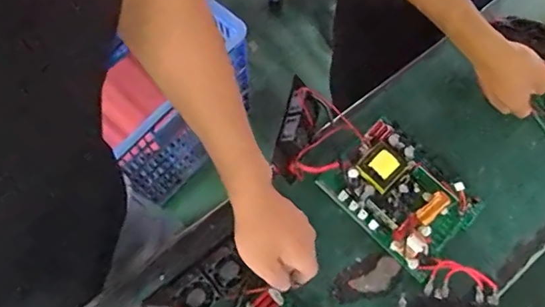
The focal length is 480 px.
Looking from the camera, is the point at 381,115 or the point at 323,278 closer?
the point at 323,278

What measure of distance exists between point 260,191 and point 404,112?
0.856ft

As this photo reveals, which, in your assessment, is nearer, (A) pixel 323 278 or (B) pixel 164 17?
(B) pixel 164 17

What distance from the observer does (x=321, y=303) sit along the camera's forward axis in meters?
0.531

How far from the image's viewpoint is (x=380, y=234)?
0.551 meters

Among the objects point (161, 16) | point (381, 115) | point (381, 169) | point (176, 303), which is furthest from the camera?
point (381, 115)

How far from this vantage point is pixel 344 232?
558mm

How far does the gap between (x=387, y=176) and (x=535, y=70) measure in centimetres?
19.8

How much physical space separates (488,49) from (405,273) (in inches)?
10.30

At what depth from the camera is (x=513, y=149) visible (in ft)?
1.914

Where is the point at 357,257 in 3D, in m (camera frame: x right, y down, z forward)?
(0.097, 0.118, 0.548)

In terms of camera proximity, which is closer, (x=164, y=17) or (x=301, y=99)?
(x=164, y=17)

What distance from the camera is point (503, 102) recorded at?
1.789ft

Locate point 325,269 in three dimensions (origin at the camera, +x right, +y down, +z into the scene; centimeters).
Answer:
(6.0, 13.0, 54.4)

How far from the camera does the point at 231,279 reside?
20.03 inches

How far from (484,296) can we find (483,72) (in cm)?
24.0

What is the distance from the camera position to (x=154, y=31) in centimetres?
38.4

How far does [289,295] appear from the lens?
1.740 ft

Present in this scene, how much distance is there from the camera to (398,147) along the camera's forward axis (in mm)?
568

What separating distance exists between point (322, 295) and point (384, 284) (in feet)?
0.229

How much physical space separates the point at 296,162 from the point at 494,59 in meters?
0.243

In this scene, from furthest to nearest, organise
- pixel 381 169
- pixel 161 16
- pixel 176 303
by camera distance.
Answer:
pixel 381 169 > pixel 176 303 > pixel 161 16

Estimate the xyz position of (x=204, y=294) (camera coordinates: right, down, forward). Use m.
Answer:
(-0.068, 0.144, 0.505)
